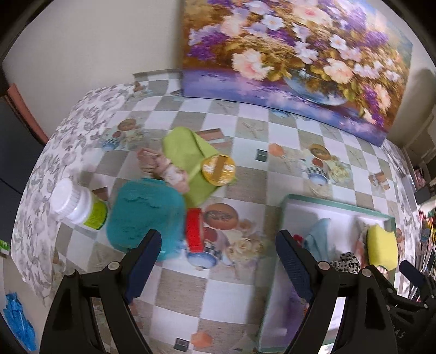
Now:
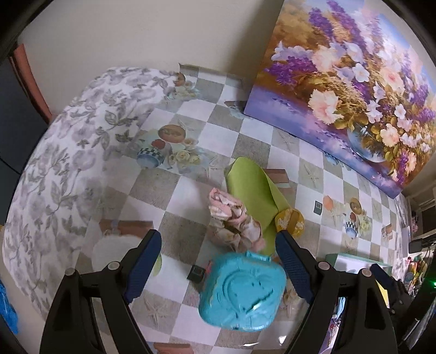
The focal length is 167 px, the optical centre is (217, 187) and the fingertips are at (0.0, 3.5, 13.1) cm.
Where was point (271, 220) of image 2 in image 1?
[199, 169]
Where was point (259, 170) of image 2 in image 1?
[190, 133]
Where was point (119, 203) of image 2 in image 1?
[88, 179]
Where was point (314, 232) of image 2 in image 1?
[258, 178]
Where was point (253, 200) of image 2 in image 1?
[185, 157]
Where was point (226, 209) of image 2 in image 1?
[149, 161]
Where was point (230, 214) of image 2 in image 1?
[155, 165]
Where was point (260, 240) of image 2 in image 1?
[182, 184]
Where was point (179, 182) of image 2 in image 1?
[128, 155]
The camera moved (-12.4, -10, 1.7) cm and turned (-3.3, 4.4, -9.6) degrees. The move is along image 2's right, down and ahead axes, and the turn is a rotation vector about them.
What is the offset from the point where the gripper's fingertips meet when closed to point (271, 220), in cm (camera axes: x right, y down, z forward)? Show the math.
In image 1: (199, 169)
Lens distortion: small
Without the rotation = (199, 169) rotated by (3.3, -4.4, 9.6) degrees = (190, 155)
Parallax in x = 190 - 271 = -81 px
Pixels from centre = 190 - 217 = -27 px
Depth = (focal length * move right - pixels from centre * move ahead) / parallax = (167 * (-12.4) - (-27) * 1.7) / (-81) = (-2070.8 - (-45.9)) / (-81) = -2024.9 / (-81) = 25.0 cm
Right of the camera: about 8.5 cm
Down from the camera: about 5.3 cm
Offset = (right, down, depth) - fingertips = (8.5, 5.3, 25.0) - (0.0, 3.5, 13.1) = (8.5, 1.8, 11.9) cm
Between the fingers? no
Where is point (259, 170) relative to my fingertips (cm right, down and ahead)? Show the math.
In image 1: (190, 133)
Lens distortion: small
Without the rotation = (190, 133) rotated by (3.3, -4.4, 9.6) degrees = (187, 116)
Parallax in x = 187 - 259 = -72 px
Pixels from centre = 187 - 217 = -30 px
Depth = (focal length * move right - pixels from centre * move ahead) / parallax = (167 * (-12.4) - (-30) * 1.7) / (-72) = (-2070.8 - (-51)) / (-72) = -2019.8 / (-72) = 28.1 cm
Right of the camera = (x - centre x) * depth / focal length = (259 - 217) * 28.1 / 167 = 7.1 cm
Down from the camera = (y - centre y) * depth / focal length = (170 - 187) * 28.1 / 167 = -2.9 cm
Offset = (right, down, depth) - fingertips = (7.1, -2.9, 28.1) - (0.0, 3.5, 13.1) = (7.1, -6.4, 15.0) cm
Between the fingers? no
